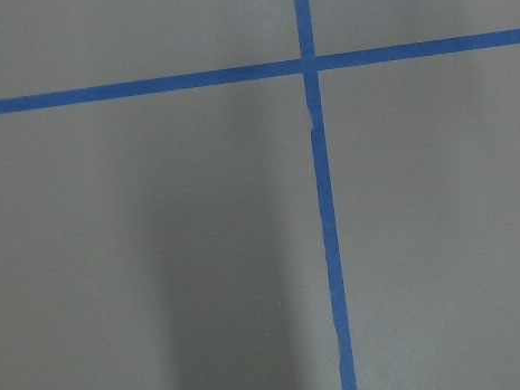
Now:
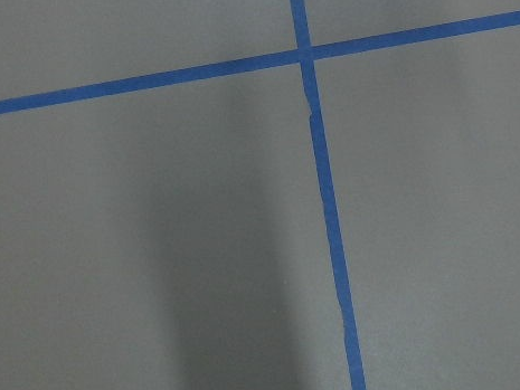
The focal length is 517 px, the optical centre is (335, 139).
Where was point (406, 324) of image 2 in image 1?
[405, 354]
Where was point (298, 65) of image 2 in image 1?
[301, 75]
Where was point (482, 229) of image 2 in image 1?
[490, 257]
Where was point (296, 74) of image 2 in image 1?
[299, 84]
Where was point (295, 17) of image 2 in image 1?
[300, 24]
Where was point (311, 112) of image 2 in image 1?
[313, 125]
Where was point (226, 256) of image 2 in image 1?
[219, 274]
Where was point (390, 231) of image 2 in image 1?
[392, 255]
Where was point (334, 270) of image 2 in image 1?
[332, 294]
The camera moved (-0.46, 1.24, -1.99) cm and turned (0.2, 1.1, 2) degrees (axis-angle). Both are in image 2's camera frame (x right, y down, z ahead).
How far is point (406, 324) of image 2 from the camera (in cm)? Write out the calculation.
Same point in image 1: (405, 354)
Lens distortion: small
With the camera's turn undone = (405, 354) rotated by (-0.2, -1.1, -2) degrees = (402, 353)
Disparity in y = 353 − 324 = 29 px
Pixels from centre = 353 − 139 = 214 px
Depth = (focal length × move down − pixels from centre × move ahead) / disparity = (517 × 1.24 − 214 × (-1.99)) / 29 = (641.08 − (-425.86)) / 29 = 1066.94 / 29 = 36.8 cm
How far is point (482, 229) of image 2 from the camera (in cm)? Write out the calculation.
Same point in image 1: (490, 257)
Lens distortion: small
With the camera's turn undone = (490, 257) rotated by (-0.2, -1.1, -2) degrees = (483, 253)
Disparity in y = 253 − 229 = 24 px
Pixels from centre = 253 − 139 = 114 px
Depth = (focal length × move down − pixels from centre × move ahead) / disparity = (517 × 1.24 − 114 × (-1.99)) / 24 = (641.08 − (-226.86)) / 24 = 867.94 / 24 = 36.2 cm
